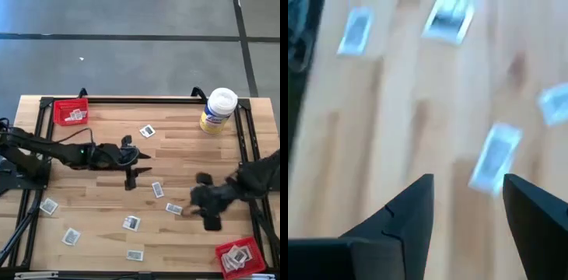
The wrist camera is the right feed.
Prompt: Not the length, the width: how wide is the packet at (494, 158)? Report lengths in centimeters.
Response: About 3.2 centimetres

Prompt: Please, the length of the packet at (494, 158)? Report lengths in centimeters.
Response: About 7.3 centimetres

